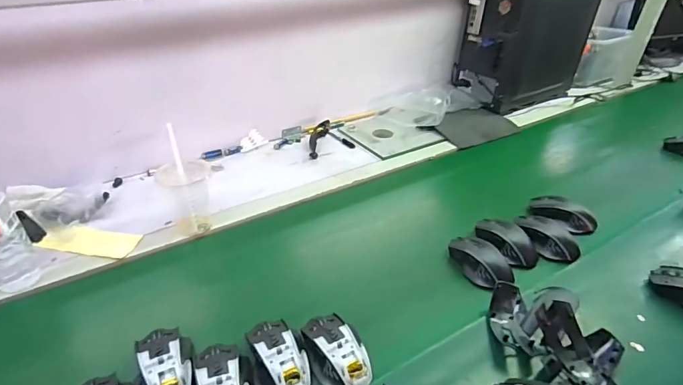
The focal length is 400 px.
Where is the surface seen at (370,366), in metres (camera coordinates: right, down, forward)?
(0.037, 0.230, 0.535)

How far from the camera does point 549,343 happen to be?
56.3 centimetres

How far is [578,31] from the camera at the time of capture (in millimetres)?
1221

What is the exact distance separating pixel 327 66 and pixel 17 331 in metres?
0.883

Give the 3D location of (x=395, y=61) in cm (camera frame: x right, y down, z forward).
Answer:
(15.5, -38.5, 120.8)

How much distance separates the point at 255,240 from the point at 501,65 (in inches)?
33.32

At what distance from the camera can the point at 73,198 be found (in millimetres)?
761

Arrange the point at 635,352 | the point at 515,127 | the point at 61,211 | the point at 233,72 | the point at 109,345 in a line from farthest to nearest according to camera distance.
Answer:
the point at 515,127
the point at 233,72
the point at 61,211
the point at 109,345
the point at 635,352

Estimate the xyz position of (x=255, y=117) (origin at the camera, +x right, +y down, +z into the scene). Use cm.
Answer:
(-23.0, -19.8, 105.1)

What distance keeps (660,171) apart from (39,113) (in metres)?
1.417

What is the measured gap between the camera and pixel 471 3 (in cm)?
118.3

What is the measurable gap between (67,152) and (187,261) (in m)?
0.370

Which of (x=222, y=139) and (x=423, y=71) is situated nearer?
(x=222, y=139)

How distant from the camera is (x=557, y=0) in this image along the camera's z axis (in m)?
1.071

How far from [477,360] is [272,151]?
692 mm

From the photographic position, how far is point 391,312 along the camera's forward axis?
0.743 metres

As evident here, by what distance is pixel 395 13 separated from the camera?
3.724 feet

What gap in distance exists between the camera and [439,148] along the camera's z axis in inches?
41.55

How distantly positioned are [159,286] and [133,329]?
0.267 ft

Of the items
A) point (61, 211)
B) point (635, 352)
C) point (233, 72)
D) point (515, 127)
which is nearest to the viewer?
point (635, 352)

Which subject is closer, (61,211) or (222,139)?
(61,211)

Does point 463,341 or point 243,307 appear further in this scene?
point 243,307

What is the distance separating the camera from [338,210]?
2.807 feet
